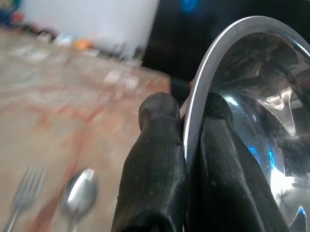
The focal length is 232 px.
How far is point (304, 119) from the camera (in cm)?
16.3
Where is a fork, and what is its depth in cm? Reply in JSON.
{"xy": [25, 187], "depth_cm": 26.9}
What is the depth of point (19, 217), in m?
0.236
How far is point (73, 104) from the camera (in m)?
0.482
